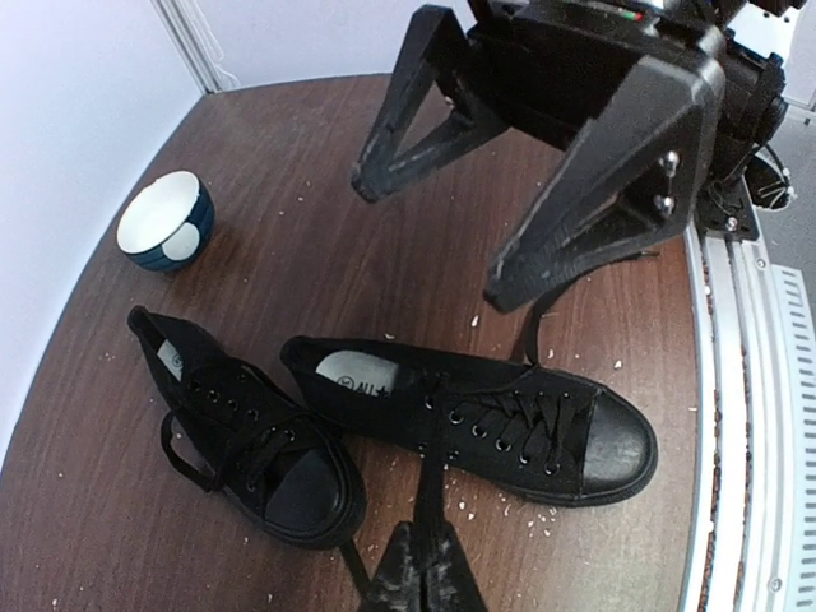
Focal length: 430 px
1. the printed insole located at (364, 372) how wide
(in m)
0.023 m
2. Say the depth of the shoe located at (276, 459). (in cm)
26.3 cm
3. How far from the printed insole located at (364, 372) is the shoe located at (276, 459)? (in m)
0.085 m
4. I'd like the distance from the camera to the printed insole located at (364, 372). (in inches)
10.4 in
